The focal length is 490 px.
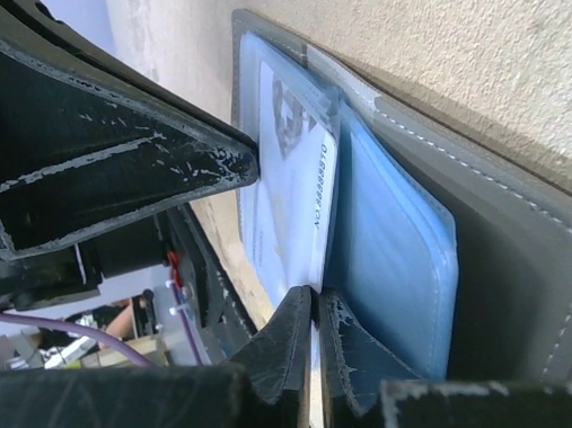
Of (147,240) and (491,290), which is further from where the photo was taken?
(147,240)

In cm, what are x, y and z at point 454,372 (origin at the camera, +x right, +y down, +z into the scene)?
(3.7, 3.4, 10.3)

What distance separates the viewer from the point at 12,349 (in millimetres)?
1198

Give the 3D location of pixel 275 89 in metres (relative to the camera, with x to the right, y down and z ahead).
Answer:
(-0.003, -0.038, 0.150)

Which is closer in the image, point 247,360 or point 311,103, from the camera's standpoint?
point 247,360

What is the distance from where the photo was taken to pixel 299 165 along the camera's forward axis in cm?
13.9

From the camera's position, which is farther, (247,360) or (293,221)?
(293,221)

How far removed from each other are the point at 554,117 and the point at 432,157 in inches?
1.03

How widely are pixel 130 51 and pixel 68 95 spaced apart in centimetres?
34.8

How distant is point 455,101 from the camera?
9.1 cm

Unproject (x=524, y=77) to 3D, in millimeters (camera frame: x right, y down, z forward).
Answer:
(38, -22, 75)

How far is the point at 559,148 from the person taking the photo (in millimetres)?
72

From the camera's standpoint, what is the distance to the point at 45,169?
14.9 centimetres

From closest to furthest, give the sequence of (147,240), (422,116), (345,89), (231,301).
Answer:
1. (422,116)
2. (345,89)
3. (231,301)
4. (147,240)

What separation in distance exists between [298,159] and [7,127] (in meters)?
0.08

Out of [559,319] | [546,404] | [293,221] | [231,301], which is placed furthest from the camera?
[231,301]

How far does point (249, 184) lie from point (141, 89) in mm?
46

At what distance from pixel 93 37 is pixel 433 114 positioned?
59.7 cm

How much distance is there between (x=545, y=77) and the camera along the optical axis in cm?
7.2

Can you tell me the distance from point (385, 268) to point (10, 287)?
0.33 metres

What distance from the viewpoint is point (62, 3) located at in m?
0.57

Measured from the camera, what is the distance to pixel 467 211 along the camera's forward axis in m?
0.09

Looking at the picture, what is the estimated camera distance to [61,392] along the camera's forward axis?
3.4 centimetres
